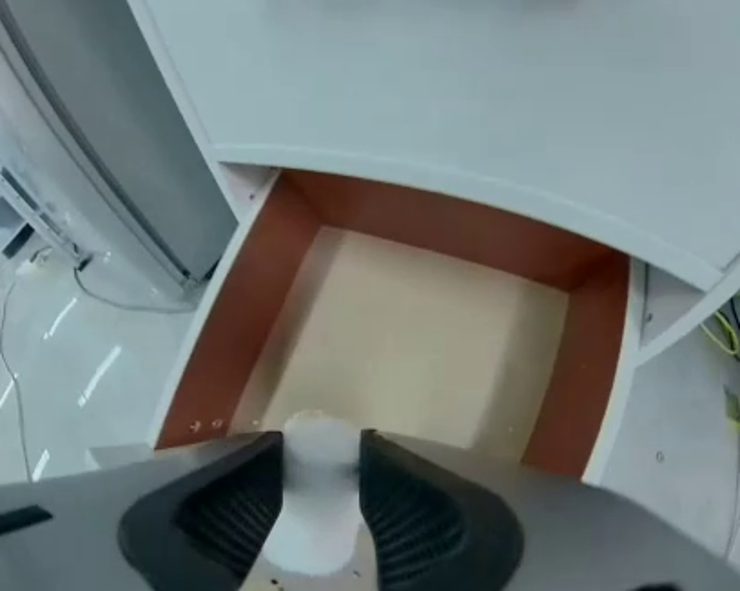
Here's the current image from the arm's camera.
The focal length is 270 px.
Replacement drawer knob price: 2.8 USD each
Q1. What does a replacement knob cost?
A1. 2.8 USD each

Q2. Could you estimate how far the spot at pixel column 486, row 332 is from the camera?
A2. 25.5 cm.

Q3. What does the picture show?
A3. A gripper with black fingers holds a white object over an open, mostly empty drawer in a white cabinet.

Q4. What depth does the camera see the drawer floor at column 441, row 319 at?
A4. 26.4 cm.

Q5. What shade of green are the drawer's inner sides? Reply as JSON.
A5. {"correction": "The drawer's inner sides are reddish-brown, not green."}

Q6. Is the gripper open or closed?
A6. The gripper is closed around a white object.

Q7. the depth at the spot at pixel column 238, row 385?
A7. 25.8 cm.

